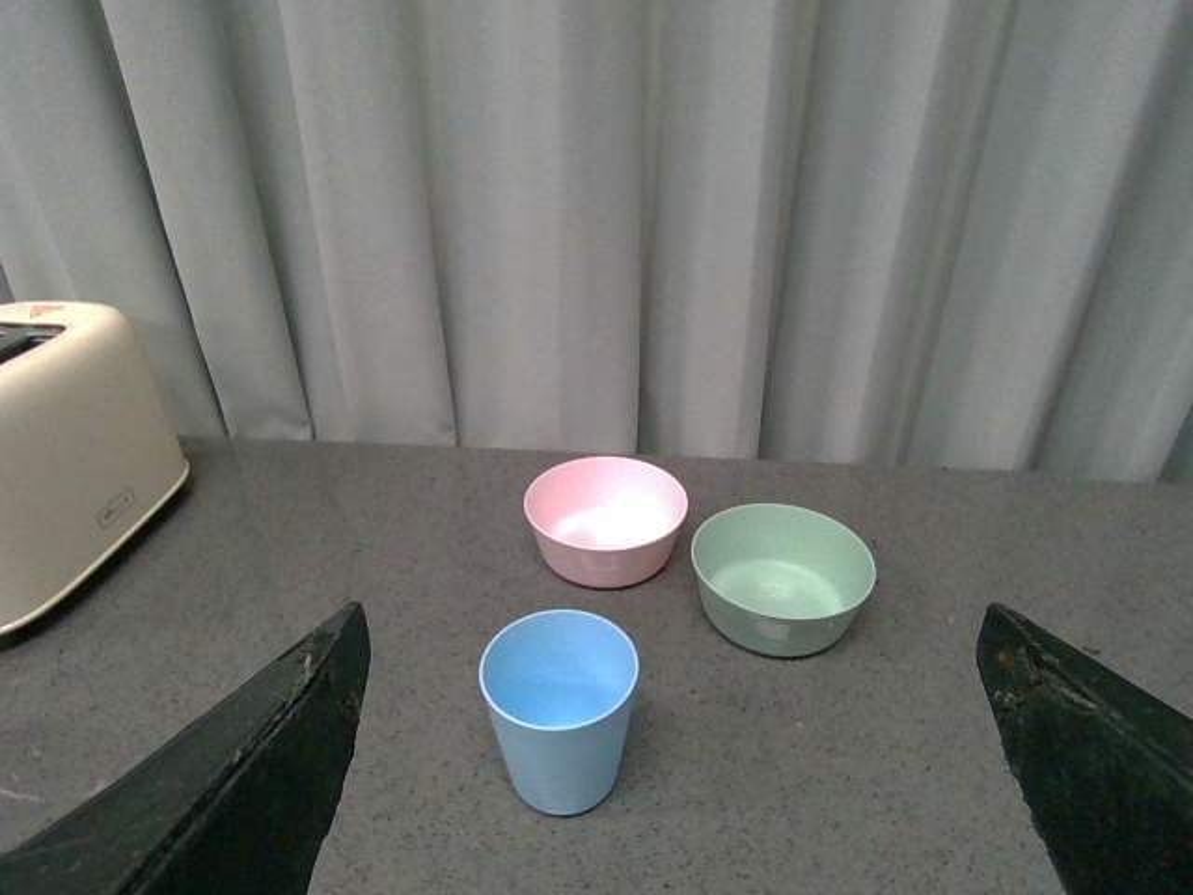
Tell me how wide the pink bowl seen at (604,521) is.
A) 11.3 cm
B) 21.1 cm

A

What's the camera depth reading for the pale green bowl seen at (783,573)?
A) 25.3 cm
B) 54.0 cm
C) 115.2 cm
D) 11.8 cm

B

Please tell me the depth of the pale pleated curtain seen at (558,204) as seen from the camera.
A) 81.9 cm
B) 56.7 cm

B

